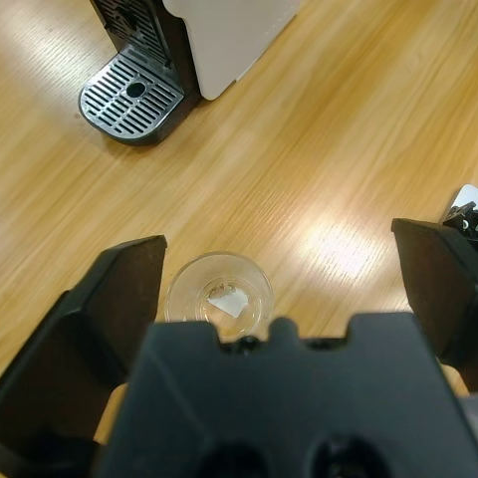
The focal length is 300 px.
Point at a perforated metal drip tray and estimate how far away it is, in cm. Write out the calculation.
Position in the image: (126, 100)
Endpoints: (90, 79), (163, 122)
Apparent span = √((163 − 90)² + (122 − 79)²) = 85 px
Actual span ≈ 8.4 cm
Distance = focal length × actual span ÷ apparent span = 300 × 8.4 ÷ 85 = 29.6 cm
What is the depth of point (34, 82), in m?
0.30
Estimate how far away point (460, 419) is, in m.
0.04
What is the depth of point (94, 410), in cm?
8.1
